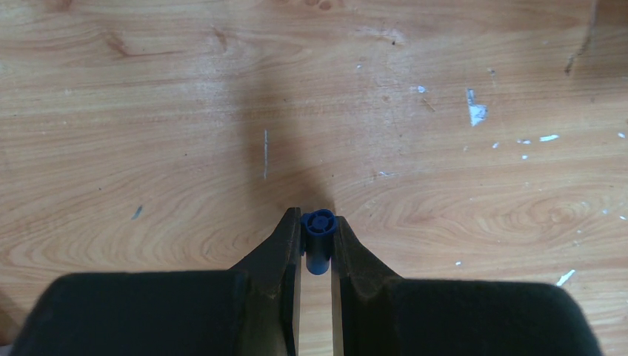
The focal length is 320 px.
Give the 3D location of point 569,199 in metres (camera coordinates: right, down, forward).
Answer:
(0.132, 0.010, 0.166)

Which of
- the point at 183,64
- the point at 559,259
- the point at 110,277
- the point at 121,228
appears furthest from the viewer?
the point at 559,259

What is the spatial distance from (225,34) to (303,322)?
0.507ft

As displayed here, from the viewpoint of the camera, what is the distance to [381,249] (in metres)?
0.167

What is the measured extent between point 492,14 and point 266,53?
8.8cm

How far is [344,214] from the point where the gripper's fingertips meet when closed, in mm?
14

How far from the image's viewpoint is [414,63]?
0.127 meters

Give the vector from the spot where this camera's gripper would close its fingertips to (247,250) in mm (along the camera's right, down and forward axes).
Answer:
(-35, 16, 9)

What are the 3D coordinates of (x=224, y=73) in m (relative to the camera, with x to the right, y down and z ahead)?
(-0.036, -0.041, 0.121)

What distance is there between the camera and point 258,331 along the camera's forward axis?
0.051 metres

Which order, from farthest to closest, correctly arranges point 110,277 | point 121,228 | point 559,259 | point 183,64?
point 559,259
point 121,228
point 183,64
point 110,277

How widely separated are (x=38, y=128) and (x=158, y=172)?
4.5 centimetres

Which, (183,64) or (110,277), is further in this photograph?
(183,64)

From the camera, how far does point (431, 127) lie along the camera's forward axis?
0.140m

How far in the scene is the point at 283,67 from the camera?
122 mm

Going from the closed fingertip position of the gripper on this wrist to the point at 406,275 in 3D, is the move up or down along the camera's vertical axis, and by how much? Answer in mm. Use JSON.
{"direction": "down", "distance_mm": 34}

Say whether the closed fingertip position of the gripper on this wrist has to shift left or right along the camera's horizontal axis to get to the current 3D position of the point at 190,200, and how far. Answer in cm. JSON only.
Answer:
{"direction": "left", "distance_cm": 5.7}

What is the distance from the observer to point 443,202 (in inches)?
6.24

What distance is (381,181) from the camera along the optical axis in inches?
5.87

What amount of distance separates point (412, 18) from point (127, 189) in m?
0.136

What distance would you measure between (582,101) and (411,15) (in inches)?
3.57

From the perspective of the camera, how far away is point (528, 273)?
0.616ft

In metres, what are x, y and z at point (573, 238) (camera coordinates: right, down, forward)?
(0.144, 0.032, 0.179)

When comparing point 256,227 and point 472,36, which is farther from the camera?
point 256,227

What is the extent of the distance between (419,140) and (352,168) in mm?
32

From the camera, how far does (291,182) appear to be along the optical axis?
145 mm
